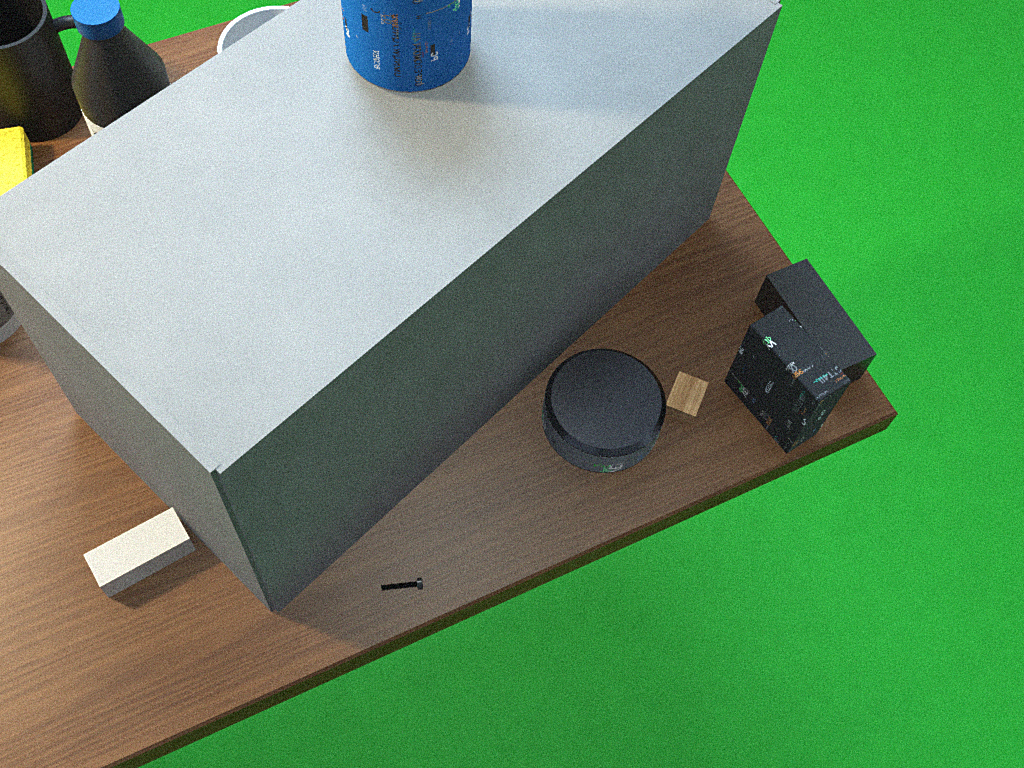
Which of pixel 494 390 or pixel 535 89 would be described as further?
pixel 494 390

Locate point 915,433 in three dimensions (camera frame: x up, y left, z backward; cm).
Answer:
(-7.9, -64.7, -181.8)

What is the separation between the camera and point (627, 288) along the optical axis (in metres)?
0.86

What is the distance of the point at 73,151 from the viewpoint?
2.057ft

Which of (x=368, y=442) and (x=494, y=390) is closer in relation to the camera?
(x=368, y=442)

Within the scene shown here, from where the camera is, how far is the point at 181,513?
736 mm

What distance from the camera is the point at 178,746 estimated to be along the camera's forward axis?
0.71 m

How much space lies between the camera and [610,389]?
31.01 inches

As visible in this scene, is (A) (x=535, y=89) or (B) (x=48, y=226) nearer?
(B) (x=48, y=226)

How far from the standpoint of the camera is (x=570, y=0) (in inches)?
27.71

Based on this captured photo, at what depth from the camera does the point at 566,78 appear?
673 mm

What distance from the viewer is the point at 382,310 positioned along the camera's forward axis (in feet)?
1.93

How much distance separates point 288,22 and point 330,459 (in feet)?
0.87

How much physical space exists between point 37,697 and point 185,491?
0.584 ft

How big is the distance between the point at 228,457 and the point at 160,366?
6.3 centimetres

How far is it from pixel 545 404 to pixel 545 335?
4.8cm

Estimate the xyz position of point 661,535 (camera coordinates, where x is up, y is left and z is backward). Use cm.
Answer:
(-22.9, -22.6, -171.0)
